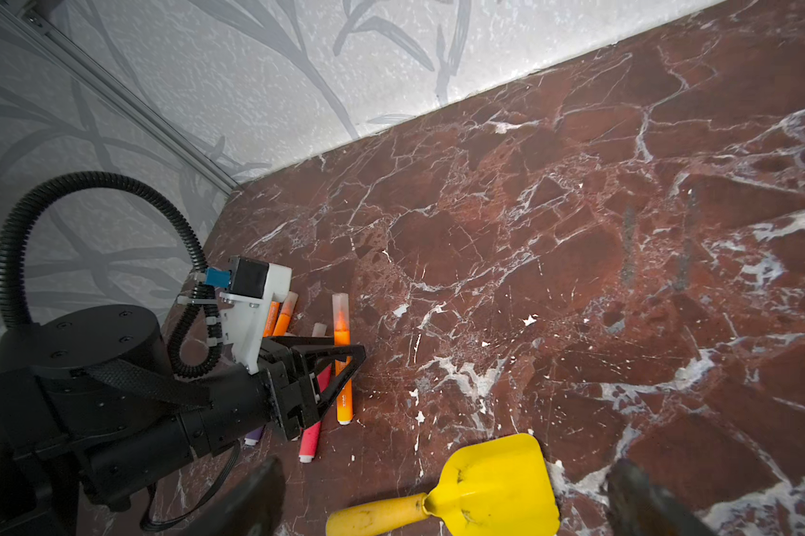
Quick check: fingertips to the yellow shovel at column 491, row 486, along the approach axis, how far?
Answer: Approximately 98 mm.
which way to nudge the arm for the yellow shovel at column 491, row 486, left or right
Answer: Right.
